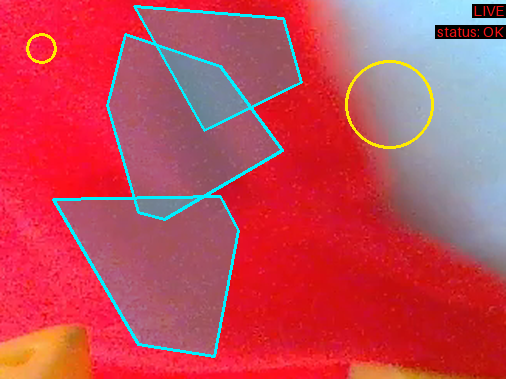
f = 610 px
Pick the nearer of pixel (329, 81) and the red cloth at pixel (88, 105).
Pixel (329, 81)

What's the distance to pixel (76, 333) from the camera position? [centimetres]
Approximately 8.8 centimeters

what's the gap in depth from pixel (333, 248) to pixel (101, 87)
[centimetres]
Approximately 2.2 centimeters

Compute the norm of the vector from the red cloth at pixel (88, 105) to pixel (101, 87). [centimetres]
Approximately 0.6 centimeters

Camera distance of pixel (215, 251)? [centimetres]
Approximately 11.1 centimeters

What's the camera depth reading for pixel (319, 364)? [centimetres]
Approximately 9.9 centimeters

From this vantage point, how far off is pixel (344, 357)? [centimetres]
Approximately 9.4 centimeters

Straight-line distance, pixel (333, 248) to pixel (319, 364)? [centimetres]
Approximately 1.9 centimeters

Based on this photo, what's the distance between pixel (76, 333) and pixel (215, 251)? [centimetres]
Approximately 3.1 centimeters

